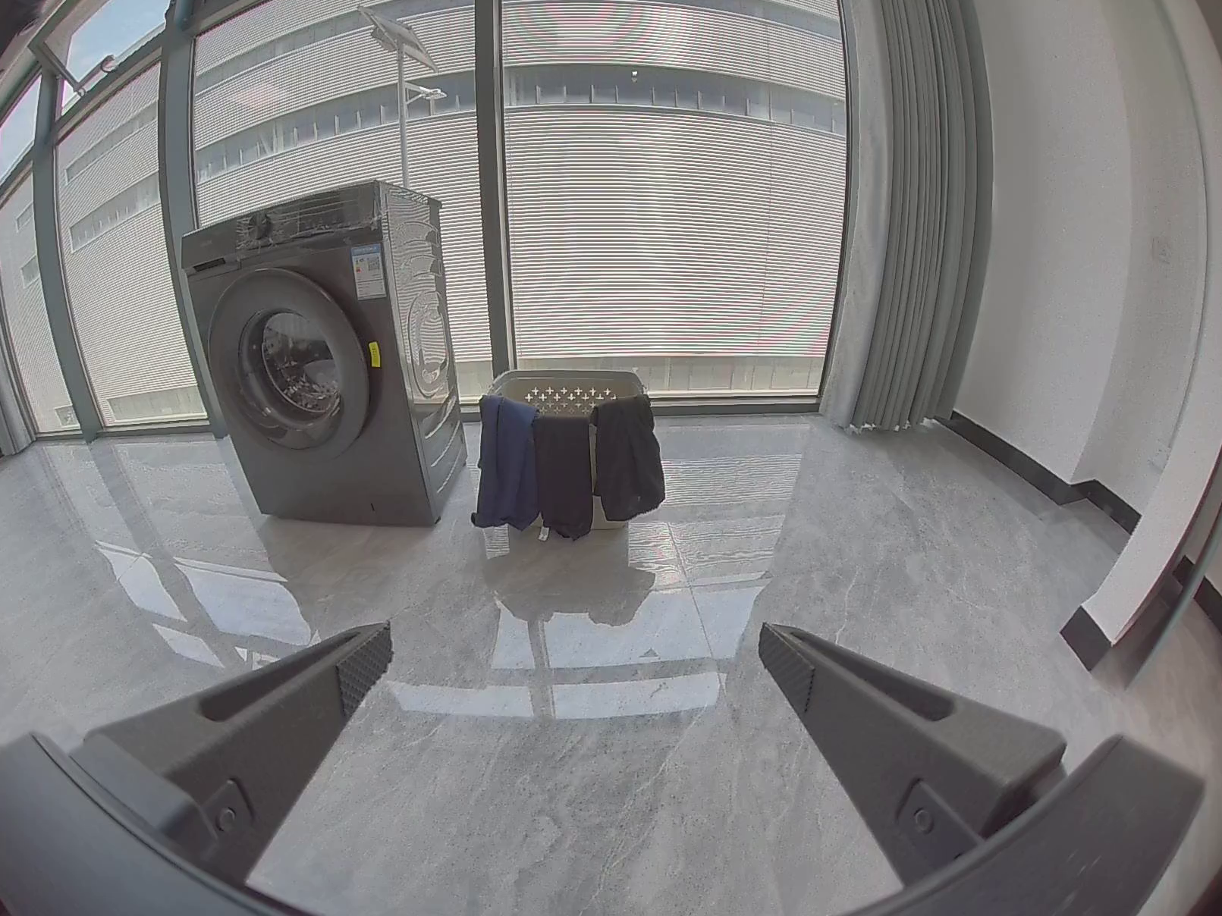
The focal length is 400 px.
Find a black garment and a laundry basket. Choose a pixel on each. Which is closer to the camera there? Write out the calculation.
Black garment: pixel (627, 453), depth ≈ 81.6 cm
Laundry basket: pixel (561, 392), depth ≈ 107.9 cm
Comparison: 81.6 < 107.9
Closer to the camera: black garment
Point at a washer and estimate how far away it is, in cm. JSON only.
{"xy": [318, 299], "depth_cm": 70.0}
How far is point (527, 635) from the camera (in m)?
0.70
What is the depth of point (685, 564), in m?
0.86
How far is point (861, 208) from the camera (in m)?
1.14
